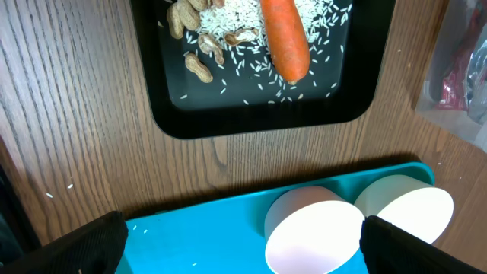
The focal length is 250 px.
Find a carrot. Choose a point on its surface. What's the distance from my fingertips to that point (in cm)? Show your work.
Where the fingertips would meet: pixel (241, 225), depth ~ 9.5 cm
Carrot: pixel (286, 35), depth ~ 18.6 cm
Forward = object depth - fingertip depth = 18.6 - 9.5 = 9.1 cm
Right of the fingertips ~ 3.3 cm
Down from the fingertips ~ -11.1 cm
Distance = sqrt(forward**2 + right**2 + down**2) = sqrt(9.1**2 + 3.3**2 + (-11.1)**2) = 14.7 cm
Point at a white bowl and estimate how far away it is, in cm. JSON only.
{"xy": [413, 205], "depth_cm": 28.1}
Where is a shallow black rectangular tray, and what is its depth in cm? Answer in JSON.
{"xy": [210, 115], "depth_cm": 22.8}
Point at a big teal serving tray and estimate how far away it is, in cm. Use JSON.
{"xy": [202, 238], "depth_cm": 30.1}
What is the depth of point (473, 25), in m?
0.21
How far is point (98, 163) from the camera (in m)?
0.23
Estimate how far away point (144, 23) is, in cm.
17.2
